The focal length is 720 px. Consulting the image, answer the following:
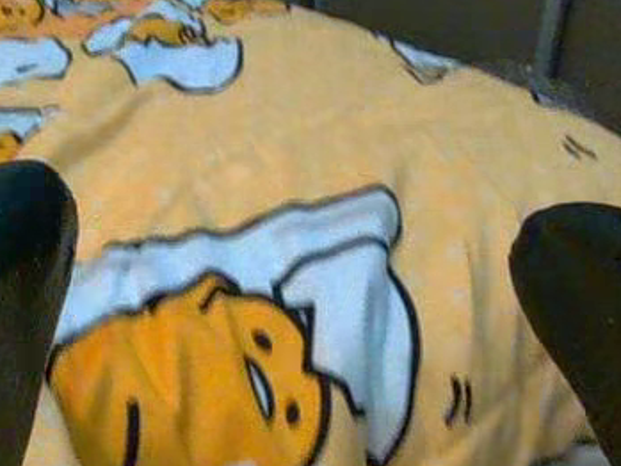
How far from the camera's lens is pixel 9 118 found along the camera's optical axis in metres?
0.511

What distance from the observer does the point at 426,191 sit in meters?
0.446

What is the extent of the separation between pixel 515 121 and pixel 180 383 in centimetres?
32.9

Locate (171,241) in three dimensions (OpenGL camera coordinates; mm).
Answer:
(-76, -5, -390)

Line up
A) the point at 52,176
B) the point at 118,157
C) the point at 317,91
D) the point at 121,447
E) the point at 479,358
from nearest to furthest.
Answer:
the point at 52,176
the point at 121,447
the point at 479,358
the point at 118,157
the point at 317,91

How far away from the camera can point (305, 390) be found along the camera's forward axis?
34.1 centimetres

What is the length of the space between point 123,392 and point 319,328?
0.327 ft

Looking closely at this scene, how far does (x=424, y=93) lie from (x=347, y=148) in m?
0.120

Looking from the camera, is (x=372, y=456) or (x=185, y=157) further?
(x=185, y=157)

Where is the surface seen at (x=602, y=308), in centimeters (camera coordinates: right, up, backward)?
(3.5, -0.9, -9.0)

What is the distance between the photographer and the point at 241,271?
1.244ft

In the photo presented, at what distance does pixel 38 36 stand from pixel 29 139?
268 mm

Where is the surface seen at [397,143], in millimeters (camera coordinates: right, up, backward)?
(58, 60, -490)

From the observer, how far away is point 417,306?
1.267ft

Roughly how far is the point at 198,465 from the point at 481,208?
22.8 centimetres

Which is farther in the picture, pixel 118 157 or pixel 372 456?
pixel 118 157

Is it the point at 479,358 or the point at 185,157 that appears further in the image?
the point at 185,157

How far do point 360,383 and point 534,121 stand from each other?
279mm

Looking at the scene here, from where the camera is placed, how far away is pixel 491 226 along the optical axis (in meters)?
0.433

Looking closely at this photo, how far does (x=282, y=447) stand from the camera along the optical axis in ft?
1.072

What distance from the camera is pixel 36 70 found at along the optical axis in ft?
1.995

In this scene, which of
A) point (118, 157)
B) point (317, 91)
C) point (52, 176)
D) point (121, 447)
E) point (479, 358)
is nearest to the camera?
point (52, 176)

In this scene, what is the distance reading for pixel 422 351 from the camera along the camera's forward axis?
1.230 ft
